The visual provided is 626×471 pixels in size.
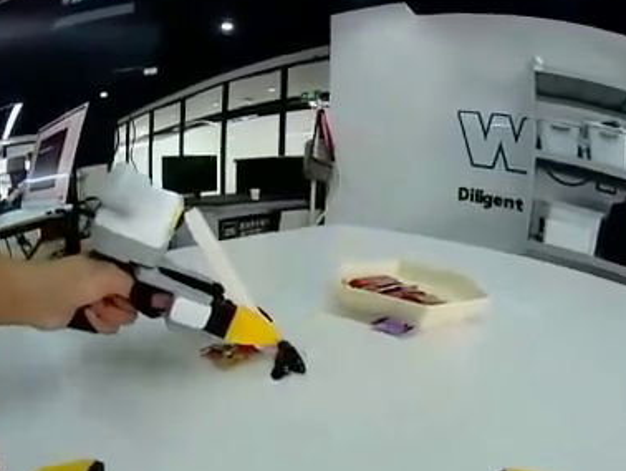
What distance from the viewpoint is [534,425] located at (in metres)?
0.20

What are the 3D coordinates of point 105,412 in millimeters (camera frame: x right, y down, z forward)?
(-151, 120, 195)

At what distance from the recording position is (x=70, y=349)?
281mm

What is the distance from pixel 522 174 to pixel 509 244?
1.789 ft

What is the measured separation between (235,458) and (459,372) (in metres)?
0.21

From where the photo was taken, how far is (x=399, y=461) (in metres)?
0.17

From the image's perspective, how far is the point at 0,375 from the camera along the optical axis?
213 millimetres

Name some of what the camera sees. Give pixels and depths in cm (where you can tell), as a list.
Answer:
- white table [441,443]: 18.6 cm
- container [408,294]
- packets [232,355]: 29.1 cm

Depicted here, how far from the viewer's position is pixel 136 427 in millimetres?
184

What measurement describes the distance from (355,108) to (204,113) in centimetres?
250.0

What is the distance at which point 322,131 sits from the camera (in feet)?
8.99

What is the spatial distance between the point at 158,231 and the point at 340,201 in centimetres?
275.5

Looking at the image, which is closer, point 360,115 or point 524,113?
point 524,113

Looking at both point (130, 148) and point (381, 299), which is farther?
point (130, 148)

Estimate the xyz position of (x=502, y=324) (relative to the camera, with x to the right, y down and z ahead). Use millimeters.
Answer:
(250, 103, 399)

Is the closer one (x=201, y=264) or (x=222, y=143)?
(x=201, y=264)

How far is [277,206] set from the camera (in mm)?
2642

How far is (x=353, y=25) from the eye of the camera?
2701 millimetres
